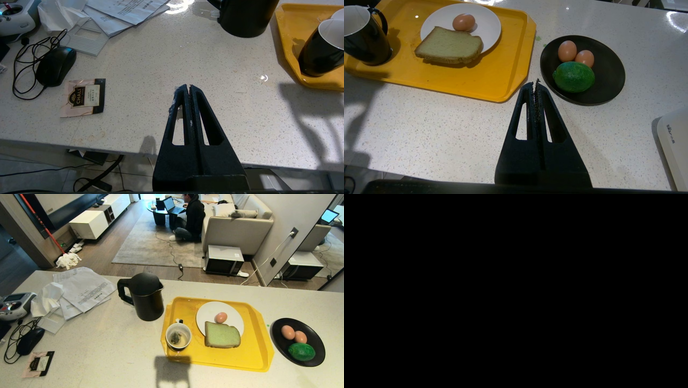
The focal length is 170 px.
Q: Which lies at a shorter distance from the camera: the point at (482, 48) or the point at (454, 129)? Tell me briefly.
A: The point at (454, 129).
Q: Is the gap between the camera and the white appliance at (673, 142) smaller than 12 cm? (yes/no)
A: No
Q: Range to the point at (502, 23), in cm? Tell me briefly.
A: 48.7 cm or so.
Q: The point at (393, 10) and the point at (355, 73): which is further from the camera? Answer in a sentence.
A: I'd go with the point at (393, 10).
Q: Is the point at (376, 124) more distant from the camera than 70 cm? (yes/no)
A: No
